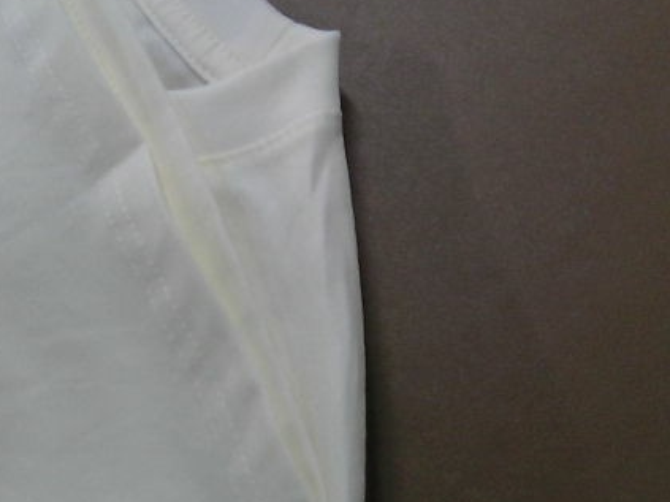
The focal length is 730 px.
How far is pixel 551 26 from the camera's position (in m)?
0.207

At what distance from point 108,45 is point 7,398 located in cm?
10.6

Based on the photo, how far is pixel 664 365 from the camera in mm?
189

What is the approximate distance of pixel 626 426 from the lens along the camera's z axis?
187 millimetres

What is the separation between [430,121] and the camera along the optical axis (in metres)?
0.205

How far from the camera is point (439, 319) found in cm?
19.5

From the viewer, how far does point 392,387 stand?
0.193 meters

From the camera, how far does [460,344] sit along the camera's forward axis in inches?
7.63

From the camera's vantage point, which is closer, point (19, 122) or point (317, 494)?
point (317, 494)

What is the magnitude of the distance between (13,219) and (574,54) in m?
0.164

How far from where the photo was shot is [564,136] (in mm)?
201

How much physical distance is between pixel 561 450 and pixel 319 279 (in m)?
0.074

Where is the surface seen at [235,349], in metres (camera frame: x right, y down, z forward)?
(-0.027, 0.026, 0.193)

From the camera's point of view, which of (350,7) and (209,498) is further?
(350,7)

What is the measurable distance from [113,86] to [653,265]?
15.5 cm

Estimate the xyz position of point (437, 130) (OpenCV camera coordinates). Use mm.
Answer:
(28, -33, 204)

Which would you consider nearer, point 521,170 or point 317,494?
point 317,494

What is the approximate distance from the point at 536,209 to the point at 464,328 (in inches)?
1.44

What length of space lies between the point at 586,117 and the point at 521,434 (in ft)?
0.279

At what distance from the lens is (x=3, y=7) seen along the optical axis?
0.218 metres

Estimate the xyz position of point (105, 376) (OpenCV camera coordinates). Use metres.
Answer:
(-0.063, 0.034, 0.196)
